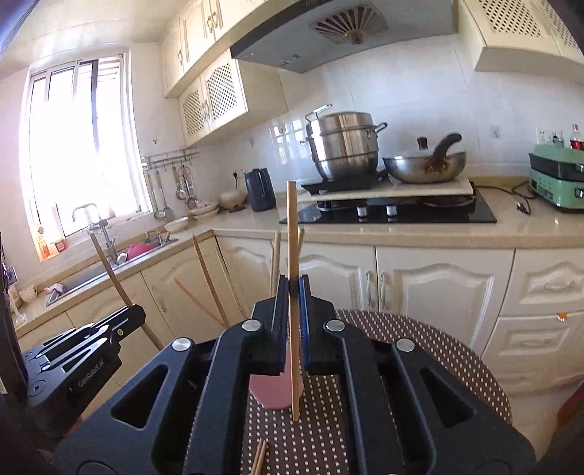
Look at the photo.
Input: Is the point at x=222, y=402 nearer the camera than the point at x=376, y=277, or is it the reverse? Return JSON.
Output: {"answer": "point at x=222, y=402"}
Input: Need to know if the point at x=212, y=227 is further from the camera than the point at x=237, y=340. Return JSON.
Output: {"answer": true}
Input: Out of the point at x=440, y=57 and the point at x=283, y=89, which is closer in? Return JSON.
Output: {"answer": "point at x=440, y=57"}
